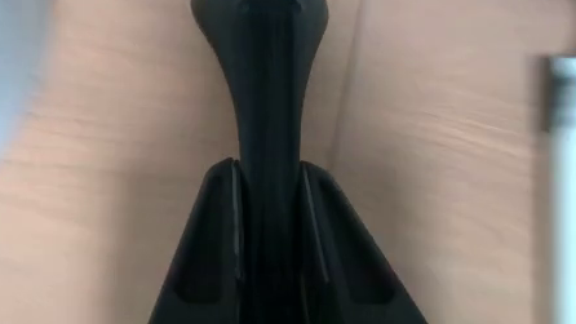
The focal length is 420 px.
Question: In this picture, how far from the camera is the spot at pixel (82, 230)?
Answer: 15.9 cm

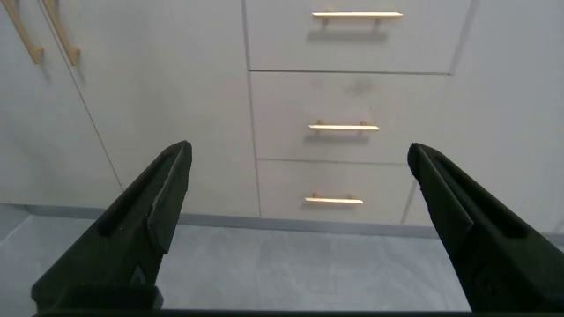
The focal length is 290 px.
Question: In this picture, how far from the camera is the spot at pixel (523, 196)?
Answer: 71.5 cm

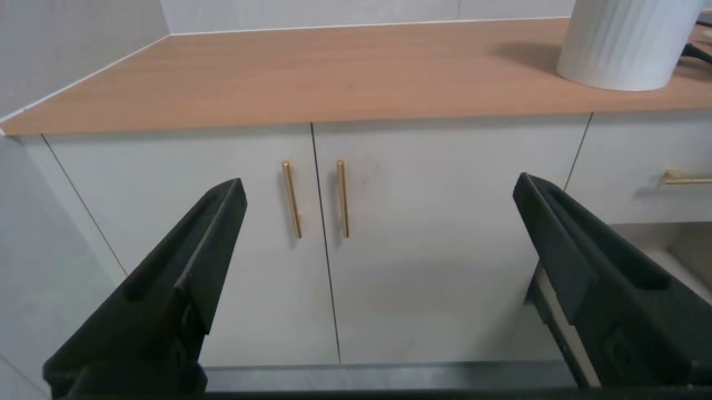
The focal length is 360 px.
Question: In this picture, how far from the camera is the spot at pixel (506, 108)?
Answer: 48.6 cm

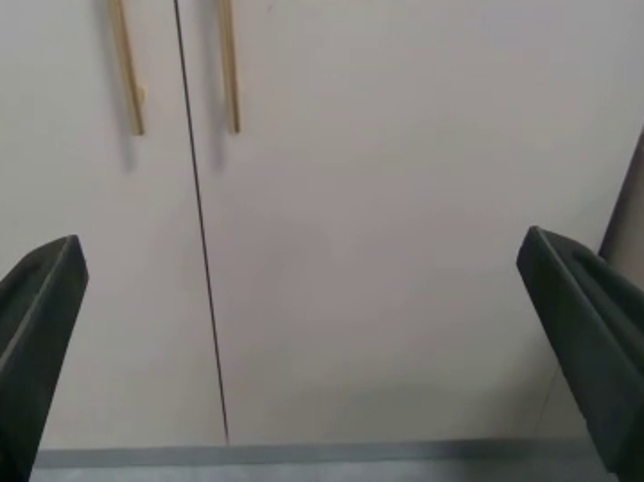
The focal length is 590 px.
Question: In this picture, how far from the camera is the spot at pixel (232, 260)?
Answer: 58.1 cm

